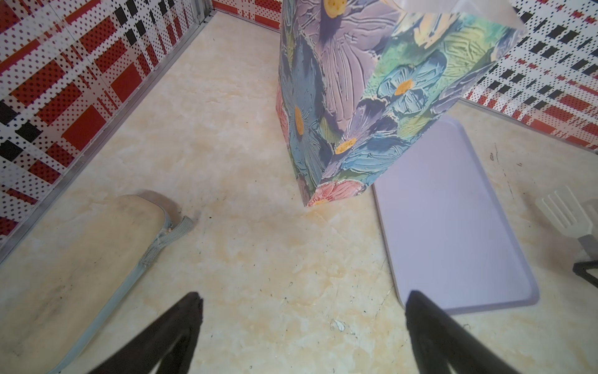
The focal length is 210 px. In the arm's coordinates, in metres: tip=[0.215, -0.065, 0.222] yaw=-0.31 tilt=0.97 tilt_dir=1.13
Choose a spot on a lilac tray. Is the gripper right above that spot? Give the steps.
Lilac tray: pixel (455, 256)
Going straight down, the gripper lands at: (272, 306)
Offset right in the picture ~ 0.310 m
Offset up in the picture ~ 0.069 m
Picture right, in the arm's axes = (cos(yaw), sin(yaw)) = (cos(-0.31), sin(-0.31)) = (0.952, -0.305)
Picture up, in the arm's axes = (-sin(yaw), cos(yaw)) = (0.305, 0.952)
Move = offset right * picture right + offset up * picture up = 0.310 * (0.952, -0.305) + 0.069 * (0.305, 0.952) = (0.316, -0.029) m
New position = tip + move = (0.215, -0.065) + (0.316, -0.029) = (0.531, -0.094) m
Length of the move = sqrt(0.316**2 + (-0.029)**2) = 0.317 m
Lined up (within 0.02 m)? 0.317 >= 0.02, so no
